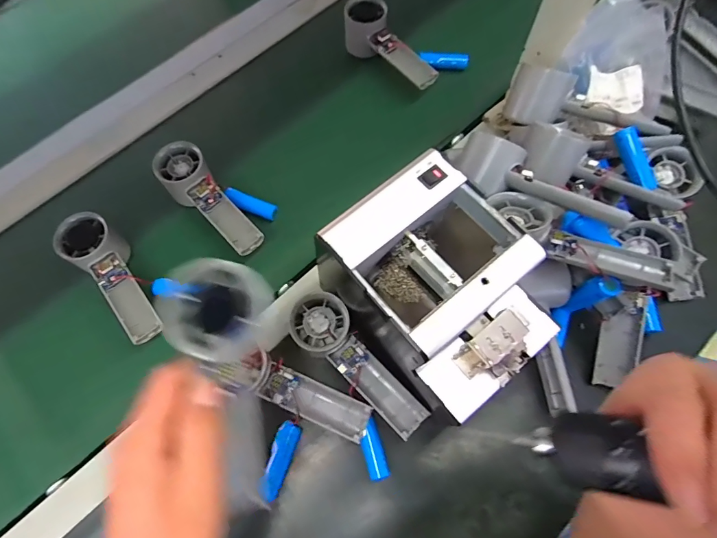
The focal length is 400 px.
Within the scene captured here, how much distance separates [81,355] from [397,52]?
0.535m

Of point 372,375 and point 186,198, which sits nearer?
point 372,375

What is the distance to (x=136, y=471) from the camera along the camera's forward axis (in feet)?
0.679

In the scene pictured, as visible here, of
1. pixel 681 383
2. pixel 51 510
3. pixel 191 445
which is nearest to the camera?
pixel 681 383

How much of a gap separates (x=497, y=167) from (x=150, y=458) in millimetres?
362

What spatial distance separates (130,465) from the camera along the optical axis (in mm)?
207

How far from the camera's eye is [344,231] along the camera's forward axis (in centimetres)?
31.1

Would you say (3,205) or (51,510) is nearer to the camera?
(51,510)

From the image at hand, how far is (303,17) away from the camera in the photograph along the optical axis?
59.1 centimetres

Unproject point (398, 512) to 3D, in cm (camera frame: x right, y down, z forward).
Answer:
(3.6, 22.4, 37.6)

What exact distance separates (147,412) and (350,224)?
0.187m

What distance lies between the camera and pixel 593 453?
18.7 centimetres

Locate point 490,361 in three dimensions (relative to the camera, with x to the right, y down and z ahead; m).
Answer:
(0.102, 0.073, 0.327)

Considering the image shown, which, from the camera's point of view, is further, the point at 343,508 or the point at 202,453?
the point at 343,508

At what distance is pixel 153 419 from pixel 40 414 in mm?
271

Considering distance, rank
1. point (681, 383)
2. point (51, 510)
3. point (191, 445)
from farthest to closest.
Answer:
point (51, 510), point (191, 445), point (681, 383)

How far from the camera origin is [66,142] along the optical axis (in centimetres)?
52.1

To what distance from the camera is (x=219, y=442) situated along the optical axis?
230mm

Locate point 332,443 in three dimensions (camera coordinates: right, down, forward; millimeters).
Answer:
(-27, 170, 392)

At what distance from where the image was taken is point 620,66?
48.5 cm

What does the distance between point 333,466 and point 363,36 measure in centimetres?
53.3

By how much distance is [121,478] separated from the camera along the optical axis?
20.7cm

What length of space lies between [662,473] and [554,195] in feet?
0.866
